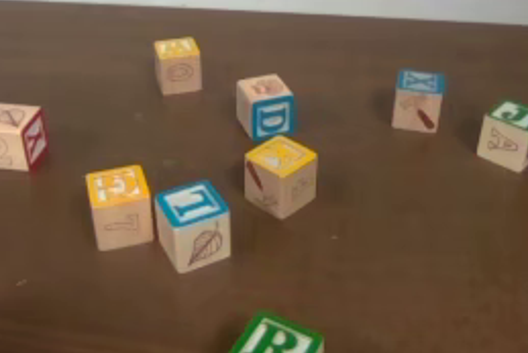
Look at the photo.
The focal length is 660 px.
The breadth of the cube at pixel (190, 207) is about 36 mm.
